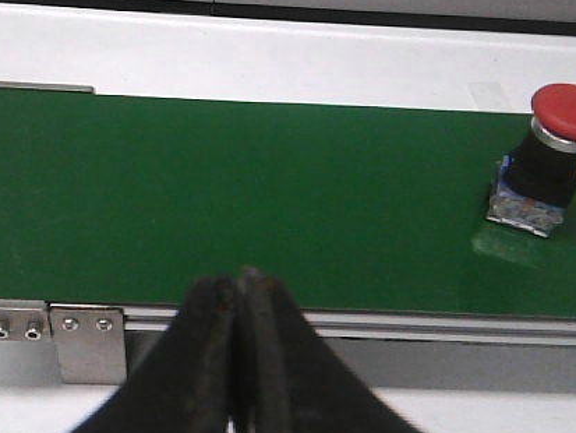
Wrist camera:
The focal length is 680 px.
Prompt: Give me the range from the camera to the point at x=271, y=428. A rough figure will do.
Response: 3 in.

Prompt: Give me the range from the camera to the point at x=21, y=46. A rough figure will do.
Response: 21 in.

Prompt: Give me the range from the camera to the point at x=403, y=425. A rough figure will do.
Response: 3 in.

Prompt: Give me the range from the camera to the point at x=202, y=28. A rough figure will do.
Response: 23 in.

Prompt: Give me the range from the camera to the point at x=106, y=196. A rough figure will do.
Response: 14 in.

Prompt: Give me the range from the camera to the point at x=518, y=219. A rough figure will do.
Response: 15 in.

